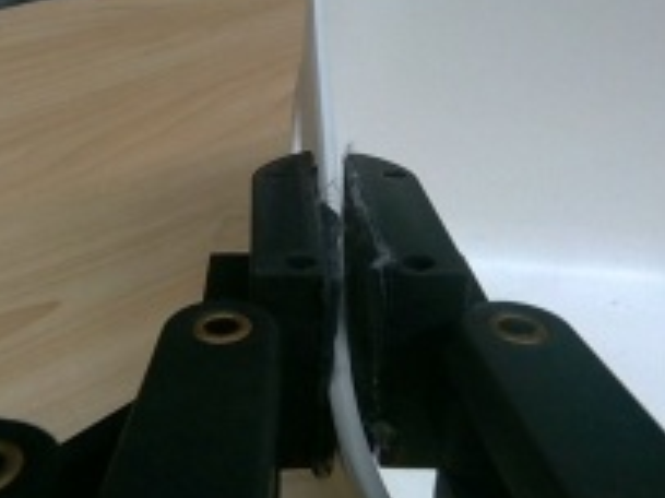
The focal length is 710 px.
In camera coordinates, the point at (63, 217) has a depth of 10.6 inches.
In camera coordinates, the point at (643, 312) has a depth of 10.4 inches.
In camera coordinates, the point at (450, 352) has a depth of 3.0 inches.
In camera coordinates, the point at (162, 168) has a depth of 11.6 inches.
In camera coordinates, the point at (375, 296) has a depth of 3.1 inches.
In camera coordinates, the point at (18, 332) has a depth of 9.3 inches.
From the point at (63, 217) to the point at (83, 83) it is 3.4 inches.
